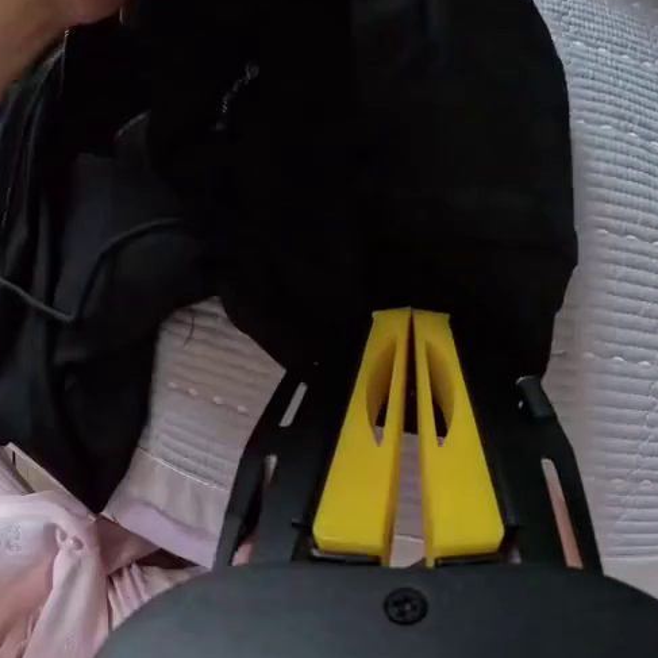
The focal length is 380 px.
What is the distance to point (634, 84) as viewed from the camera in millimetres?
158

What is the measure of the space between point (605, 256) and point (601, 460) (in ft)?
0.37

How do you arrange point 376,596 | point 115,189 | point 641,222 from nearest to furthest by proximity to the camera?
point 376,596 → point 641,222 → point 115,189

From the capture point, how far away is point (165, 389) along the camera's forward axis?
245 millimetres

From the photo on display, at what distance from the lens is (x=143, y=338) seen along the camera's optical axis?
9.49 inches

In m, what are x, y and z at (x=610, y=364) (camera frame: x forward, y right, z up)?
(0.161, 0.146, -0.020)

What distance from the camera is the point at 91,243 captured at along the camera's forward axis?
0.24 metres

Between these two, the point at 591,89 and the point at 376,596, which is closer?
the point at 376,596

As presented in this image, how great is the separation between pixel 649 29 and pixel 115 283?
409 mm

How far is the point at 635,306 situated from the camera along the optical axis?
157 millimetres

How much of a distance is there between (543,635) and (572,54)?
0.947ft

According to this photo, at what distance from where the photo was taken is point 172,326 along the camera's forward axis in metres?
0.24

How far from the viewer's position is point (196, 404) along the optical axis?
238 mm

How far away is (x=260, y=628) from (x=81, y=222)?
29.1cm

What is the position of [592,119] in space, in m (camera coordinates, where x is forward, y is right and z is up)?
(0.166, 0.153, 0.127)

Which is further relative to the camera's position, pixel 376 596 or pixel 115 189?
pixel 115 189

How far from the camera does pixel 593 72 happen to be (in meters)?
0.17

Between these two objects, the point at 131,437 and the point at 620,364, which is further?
the point at 131,437

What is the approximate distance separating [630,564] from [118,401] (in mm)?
345

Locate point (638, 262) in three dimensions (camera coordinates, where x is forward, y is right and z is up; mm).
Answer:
(157, 167, 36)

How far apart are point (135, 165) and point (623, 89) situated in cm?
32.5

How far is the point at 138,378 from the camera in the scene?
0.799 ft

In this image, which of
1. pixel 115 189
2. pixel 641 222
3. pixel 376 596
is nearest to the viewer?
pixel 376 596
